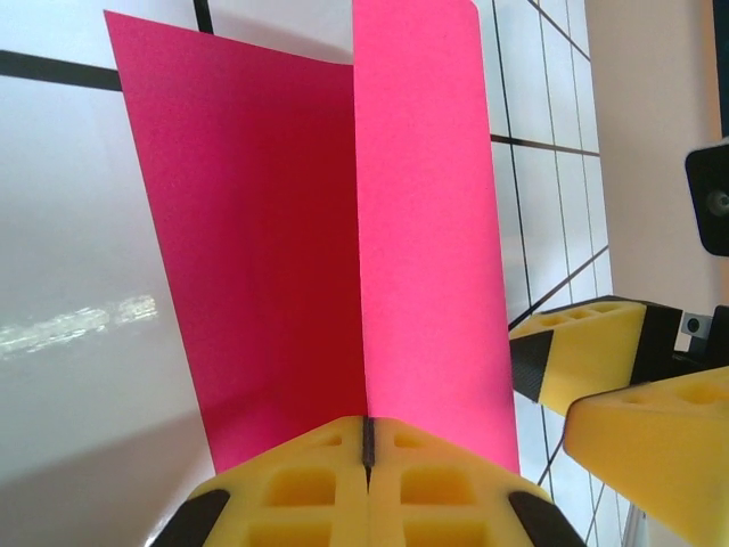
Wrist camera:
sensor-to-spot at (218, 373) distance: 9.8 cm
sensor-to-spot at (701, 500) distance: 9.8 cm
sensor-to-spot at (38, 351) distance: 7.2 cm
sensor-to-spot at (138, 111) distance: 8.8 cm
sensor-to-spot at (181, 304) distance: 9.2 cm
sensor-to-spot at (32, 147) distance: 7.3 cm
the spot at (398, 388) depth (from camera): 10.5 cm
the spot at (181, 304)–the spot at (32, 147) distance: 3.7 cm
